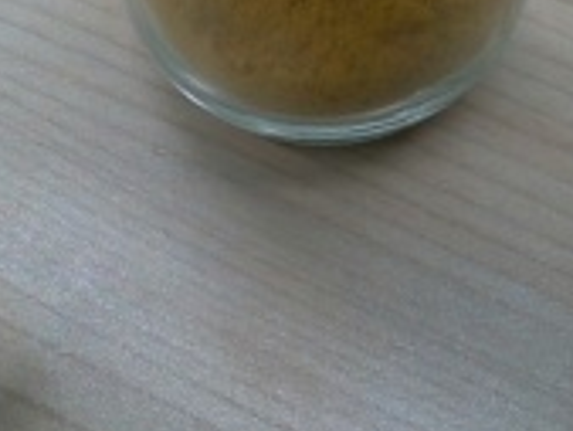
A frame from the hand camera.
(1) Check whether the distance from the camera to the spot at (x=500, y=201) is below 10 in. Reply YES or NO.
Solution: YES
(2) Find the depth of the spot at (x=337, y=86).
Solution: 3.9 in, roughly.
(3) Which one is deeper in the image, the spot at (x=252, y=39) or the spot at (x=513, y=106)?
Solution: The spot at (x=513, y=106), it's more distant.
(4) The spot at (x=567, y=32): less than 10 in from camera? Reply YES or NO.
Solution: YES
(5) Work out how far the spot at (x=547, y=317) is from the camera's viewpoint.
Solution: Depth: 4.1 in.
